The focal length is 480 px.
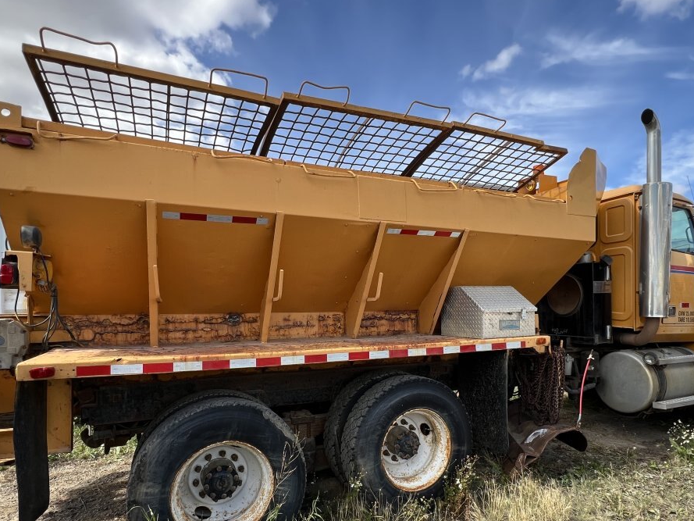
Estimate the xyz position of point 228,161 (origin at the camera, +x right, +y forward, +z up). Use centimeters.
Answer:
(-81, 342, 67)

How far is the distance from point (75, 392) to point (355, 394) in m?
1.98

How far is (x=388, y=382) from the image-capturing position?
3754 millimetres

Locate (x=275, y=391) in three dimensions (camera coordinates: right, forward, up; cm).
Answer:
(-55, 368, -103)

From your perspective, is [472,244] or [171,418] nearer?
[171,418]

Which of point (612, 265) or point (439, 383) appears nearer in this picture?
point (439, 383)

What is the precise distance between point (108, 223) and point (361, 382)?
2.16m

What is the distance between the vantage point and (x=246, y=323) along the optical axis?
3998mm

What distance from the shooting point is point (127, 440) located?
3495mm

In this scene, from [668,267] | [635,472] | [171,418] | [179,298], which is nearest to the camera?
[171,418]

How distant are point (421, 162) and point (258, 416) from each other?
285 centimetres

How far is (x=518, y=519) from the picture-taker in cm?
323

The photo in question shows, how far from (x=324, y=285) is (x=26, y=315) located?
7.18 feet

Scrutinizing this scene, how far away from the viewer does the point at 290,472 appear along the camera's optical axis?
3.15m

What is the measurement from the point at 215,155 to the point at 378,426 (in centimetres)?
228

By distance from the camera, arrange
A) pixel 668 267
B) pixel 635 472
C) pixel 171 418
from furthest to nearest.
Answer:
pixel 668 267 > pixel 635 472 > pixel 171 418

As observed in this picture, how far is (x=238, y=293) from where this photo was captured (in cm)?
385

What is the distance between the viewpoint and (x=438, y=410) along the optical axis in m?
3.86

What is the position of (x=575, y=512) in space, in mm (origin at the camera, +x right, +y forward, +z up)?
(1784, 3552, -1960)

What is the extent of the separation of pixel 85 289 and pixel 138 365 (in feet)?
3.13

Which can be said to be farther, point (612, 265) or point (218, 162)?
point (612, 265)

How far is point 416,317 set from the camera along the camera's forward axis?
4.69 meters

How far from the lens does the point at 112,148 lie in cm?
315
